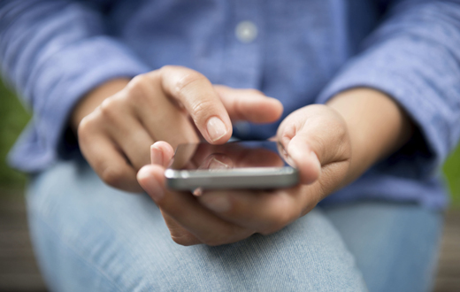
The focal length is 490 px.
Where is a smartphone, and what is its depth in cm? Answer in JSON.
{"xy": [232, 167], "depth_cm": 21.4}
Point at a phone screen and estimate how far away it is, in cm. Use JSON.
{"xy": [230, 156], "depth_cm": 23.6}
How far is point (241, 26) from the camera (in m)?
0.317
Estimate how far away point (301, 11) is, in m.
0.317
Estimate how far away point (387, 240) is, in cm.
30.4
